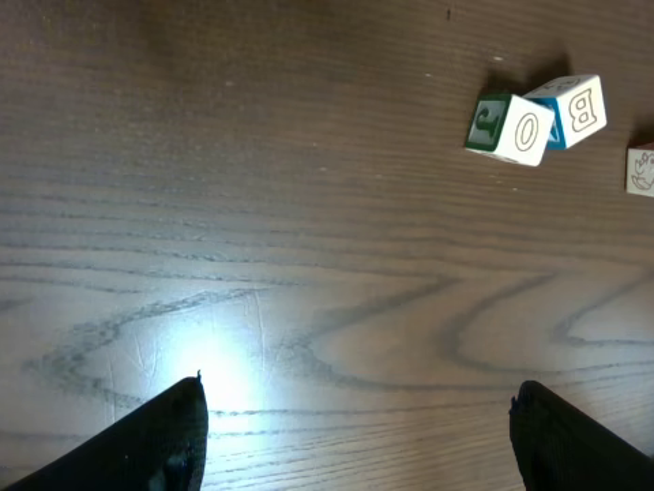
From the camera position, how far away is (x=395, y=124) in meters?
0.23

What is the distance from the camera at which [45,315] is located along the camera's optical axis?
0.20 metres

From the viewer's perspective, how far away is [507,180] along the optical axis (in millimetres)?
259

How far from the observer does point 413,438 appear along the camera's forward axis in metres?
0.29

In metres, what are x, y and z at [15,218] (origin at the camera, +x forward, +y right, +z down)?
(0.192, -0.129, -0.011)

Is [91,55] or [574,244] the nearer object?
[91,55]

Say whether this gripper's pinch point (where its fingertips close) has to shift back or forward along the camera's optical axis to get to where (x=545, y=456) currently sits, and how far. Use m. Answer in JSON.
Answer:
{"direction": "back", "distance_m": 0.017}

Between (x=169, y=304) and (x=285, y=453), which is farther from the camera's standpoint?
(x=285, y=453)

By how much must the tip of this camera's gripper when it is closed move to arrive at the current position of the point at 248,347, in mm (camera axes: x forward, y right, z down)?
(143, -47, 20)

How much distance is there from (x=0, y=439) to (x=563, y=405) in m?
0.24

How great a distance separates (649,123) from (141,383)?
0.35 metres

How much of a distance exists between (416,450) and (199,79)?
0.26 metres

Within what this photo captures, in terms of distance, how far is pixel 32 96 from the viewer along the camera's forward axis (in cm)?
18.3

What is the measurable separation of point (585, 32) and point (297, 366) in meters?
0.26

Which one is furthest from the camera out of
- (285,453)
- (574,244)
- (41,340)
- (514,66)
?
(574,244)

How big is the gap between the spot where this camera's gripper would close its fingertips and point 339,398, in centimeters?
17.8

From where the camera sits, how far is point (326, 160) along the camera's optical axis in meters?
0.22

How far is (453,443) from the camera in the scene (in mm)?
302

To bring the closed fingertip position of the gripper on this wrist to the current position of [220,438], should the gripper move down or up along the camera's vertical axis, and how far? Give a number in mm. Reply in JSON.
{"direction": "down", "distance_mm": 72}

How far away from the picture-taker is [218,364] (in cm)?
23.5

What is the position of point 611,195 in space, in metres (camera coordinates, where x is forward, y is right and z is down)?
(0.287, 0.194, -0.034)

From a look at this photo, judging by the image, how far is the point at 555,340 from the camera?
1.004 feet

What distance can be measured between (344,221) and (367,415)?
125 mm

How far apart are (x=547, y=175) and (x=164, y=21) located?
0.23 meters

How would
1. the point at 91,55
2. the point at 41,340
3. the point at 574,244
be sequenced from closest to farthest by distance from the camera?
the point at 91,55
the point at 41,340
the point at 574,244

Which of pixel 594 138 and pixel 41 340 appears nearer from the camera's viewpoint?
pixel 41 340

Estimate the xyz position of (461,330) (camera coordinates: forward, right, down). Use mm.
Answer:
(278, 86, 55)
